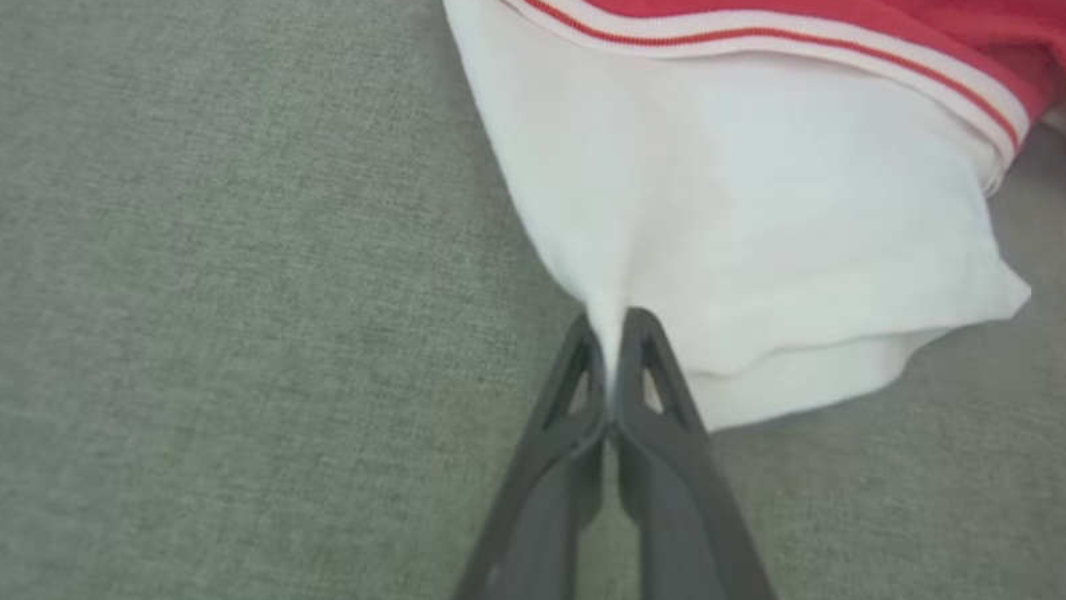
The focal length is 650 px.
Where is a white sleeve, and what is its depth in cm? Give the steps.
Position in the image: (738, 218)
Edge pixels: (505, 178), (1017, 309)
Size in pixels = √((1017 - 505)² + (309 - 178)²) = 528 px
Real size ≈ 12.6 cm
Depth = focal length × real size / size in pixels = 650 × 12.6 / 528 = 15.5 cm
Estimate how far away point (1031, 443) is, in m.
0.145
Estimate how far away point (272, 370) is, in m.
0.128
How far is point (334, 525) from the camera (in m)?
0.117
